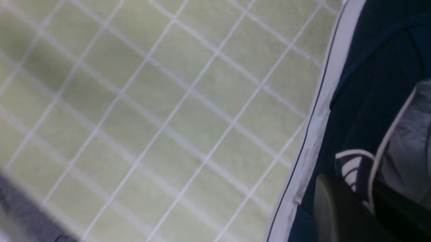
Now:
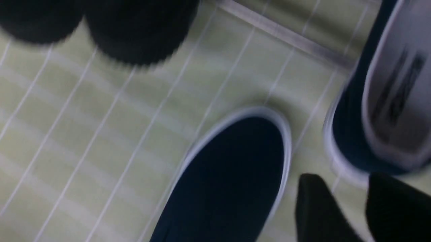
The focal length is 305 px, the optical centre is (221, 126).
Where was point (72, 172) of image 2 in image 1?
[172, 12]
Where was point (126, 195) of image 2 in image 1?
[236, 47]
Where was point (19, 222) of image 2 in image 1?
[105, 63]
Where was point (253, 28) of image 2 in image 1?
out of view
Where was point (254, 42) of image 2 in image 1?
out of view
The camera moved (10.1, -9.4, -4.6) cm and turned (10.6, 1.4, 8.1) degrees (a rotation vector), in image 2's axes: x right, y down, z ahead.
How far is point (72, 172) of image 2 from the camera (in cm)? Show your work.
In image 1: (172, 12)
Lens distortion: small
Without the rotation = (172, 12) rotated by (-10.6, -1.4, -8.1) degrees = (156, 80)
Disparity in y = 80 - 172 = -92 px
Pixels from centre = 80 - 126 = -46 px
Depth = (focal length * move down - pixels from centre * move ahead) / disparity = (305 * (-9.4) - (-46) * (-4.6)) / (-92) = (-2867 - 211.6) / (-92) = -3078.6 / (-92) = 33.5 cm
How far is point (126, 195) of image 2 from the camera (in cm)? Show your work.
In image 1: (236, 47)
Lens distortion: small
Without the rotation = (236, 47) rotated by (-10.6, -1.4, -8.1) degrees = (221, 104)
Disparity in x = 221 - 126 = 95 px
Pixels from centre = 221 - 221 = 0 px
Depth = (focal length * move right - pixels from centre * move ahead) / disparity = (305 * 10.1 - 0 * (-4.6)) / 95 = (3080.5 - 0) / 95 = 3080.5 / 95 = 32.4 cm
